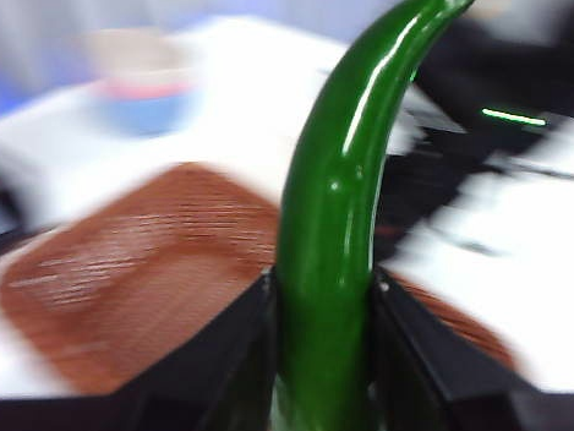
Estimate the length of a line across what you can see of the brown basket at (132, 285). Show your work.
Physical size ≈ 22.1 cm
Edges: (34, 346), (257, 197)
Apparent size = √((257 − 34)² + (346 − 197)²) = 268 px
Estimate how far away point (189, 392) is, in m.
0.079
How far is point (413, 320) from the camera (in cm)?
10.2
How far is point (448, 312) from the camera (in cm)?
41.3
